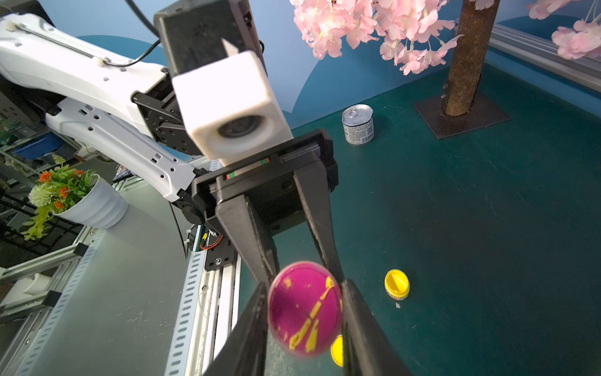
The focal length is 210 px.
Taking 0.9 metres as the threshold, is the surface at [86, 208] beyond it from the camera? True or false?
False

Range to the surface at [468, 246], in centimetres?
Approx. 32.6 centimetres

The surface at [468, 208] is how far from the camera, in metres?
Approx. 0.360 metres

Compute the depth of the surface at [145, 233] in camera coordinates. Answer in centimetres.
Approx. 59.4 centimetres

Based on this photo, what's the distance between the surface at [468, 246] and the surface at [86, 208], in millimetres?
Approx. 882 millimetres

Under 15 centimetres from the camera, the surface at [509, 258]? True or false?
False

